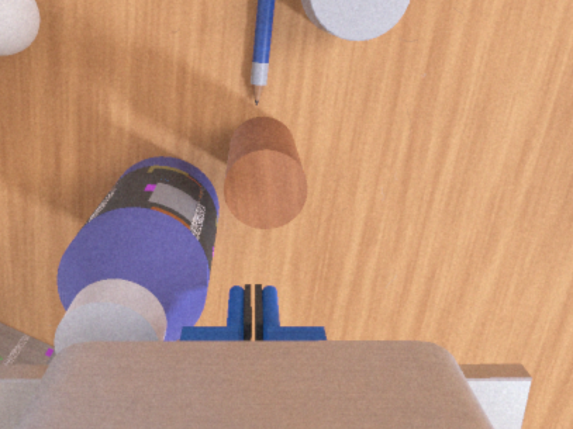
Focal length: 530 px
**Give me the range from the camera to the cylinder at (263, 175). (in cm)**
18.7 cm

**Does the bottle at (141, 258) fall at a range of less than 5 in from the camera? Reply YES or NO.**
NO

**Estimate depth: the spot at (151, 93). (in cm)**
23.1 cm

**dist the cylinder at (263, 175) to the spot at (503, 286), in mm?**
157 mm

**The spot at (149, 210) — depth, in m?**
0.181 m

